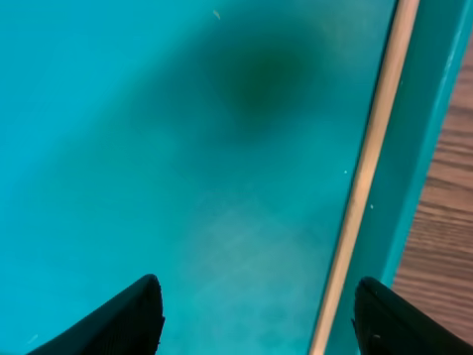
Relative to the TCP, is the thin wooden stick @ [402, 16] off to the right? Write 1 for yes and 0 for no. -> 1
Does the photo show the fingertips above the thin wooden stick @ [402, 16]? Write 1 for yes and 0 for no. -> 0
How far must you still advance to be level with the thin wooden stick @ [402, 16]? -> Roughly 59 millimetres
